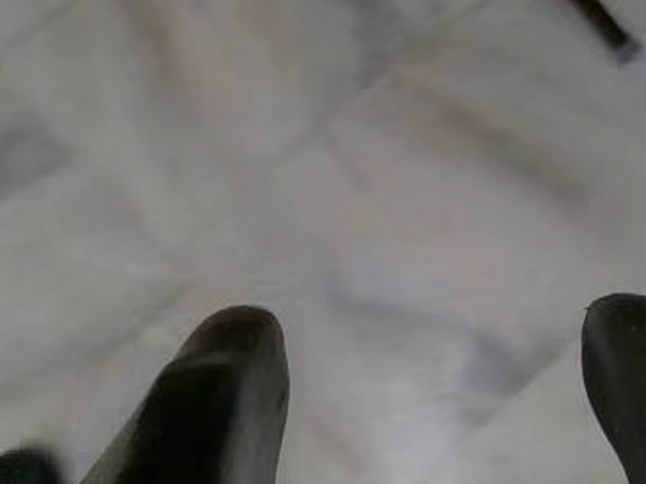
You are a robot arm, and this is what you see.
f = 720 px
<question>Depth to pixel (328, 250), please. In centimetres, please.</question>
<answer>Pixel (328, 250) lies at roughly 69.1 centimetres from the camera.</answer>
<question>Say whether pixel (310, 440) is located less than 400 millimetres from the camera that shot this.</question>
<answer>no</answer>
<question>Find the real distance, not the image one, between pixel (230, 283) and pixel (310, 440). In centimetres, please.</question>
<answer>The distance separating pixel (230, 283) and pixel (310, 440) is roughly 16.3 centimetres.</answer>
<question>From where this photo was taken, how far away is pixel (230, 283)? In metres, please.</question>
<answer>The range from the camera to pixel (230, 283) is 0.683 metres.</answer>
